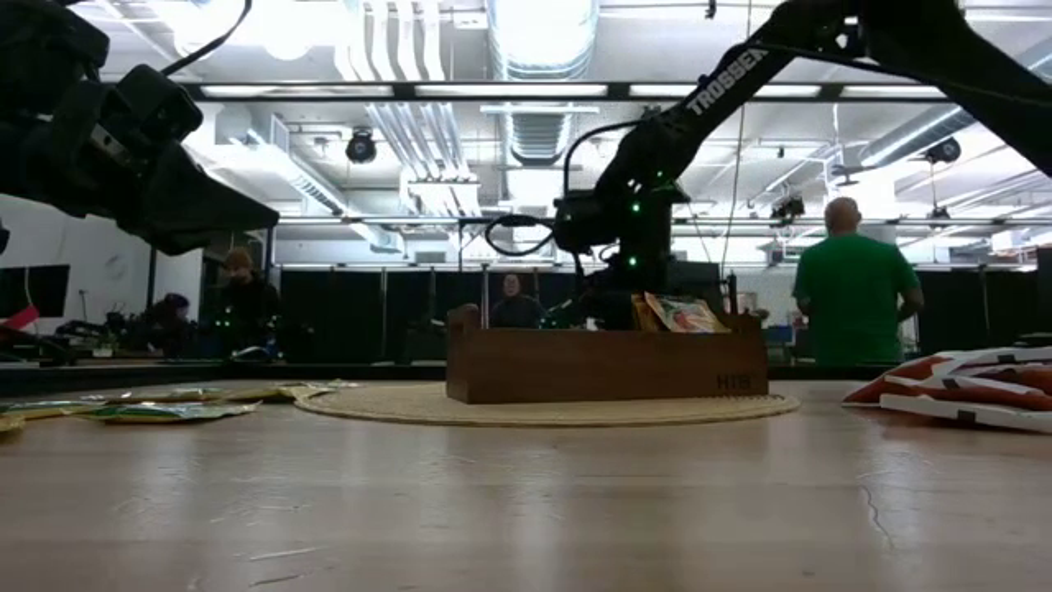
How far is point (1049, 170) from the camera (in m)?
0.42
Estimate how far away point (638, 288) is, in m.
0.58
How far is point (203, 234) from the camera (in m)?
0.39
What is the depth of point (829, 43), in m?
0.54
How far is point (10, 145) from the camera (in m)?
0.35
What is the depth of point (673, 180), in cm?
61.2
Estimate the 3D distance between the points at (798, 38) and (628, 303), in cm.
30.2
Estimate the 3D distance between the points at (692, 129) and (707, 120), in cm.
1.7
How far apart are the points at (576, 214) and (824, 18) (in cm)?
29.8
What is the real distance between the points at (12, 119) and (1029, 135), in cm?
73.2
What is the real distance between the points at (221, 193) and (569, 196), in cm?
38.8
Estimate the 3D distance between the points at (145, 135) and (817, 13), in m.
0.57
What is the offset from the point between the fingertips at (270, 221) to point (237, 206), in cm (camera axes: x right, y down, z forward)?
-1.8, -0.9, -1.2
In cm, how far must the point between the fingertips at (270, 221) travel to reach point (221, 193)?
3.6
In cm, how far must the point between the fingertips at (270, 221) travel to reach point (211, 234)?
4.3
